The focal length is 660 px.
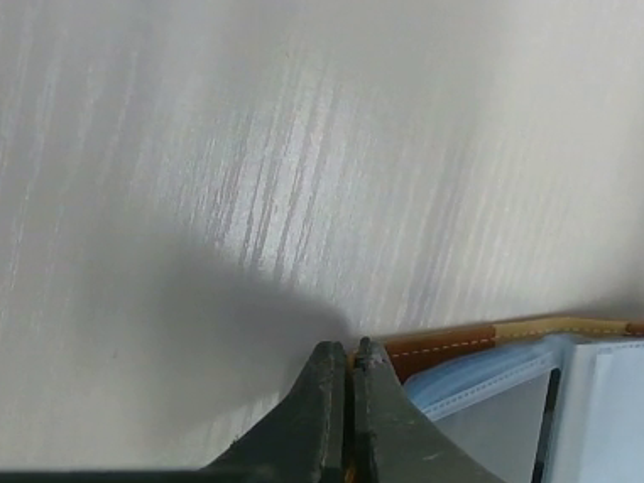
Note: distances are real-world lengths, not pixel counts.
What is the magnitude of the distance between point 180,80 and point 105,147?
0.059 feet

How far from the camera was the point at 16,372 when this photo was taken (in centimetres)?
12.1

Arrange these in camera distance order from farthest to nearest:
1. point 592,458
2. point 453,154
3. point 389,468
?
point 592,458 > point 453,154 > point 389,468

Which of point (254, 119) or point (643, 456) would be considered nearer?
point (254, 119)

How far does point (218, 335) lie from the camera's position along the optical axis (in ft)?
0.449

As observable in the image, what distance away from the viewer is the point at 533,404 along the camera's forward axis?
0.548 ft

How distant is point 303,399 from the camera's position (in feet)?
0.347

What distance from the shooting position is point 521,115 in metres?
0.157

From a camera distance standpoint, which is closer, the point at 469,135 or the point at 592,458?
the point at 469,135

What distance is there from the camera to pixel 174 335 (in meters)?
0.133

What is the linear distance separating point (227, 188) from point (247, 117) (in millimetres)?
14

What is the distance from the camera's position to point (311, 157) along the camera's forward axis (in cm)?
13.6

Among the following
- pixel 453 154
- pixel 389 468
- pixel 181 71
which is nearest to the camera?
pixel 389 468

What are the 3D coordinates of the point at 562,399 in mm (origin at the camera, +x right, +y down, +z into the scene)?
(64, 42, 170)

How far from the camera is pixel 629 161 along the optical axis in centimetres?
17.7

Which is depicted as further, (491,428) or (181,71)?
(491,428)

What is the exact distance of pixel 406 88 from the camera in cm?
14.2

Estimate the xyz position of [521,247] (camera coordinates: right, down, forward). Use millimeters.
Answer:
(51, 2, 168)

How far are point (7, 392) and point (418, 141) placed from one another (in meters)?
0.097

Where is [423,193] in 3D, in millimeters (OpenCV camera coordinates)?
(23, -11, 150)

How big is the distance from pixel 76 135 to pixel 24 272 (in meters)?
0.026

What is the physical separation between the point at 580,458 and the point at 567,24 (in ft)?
0.376

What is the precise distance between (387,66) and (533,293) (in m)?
0.075
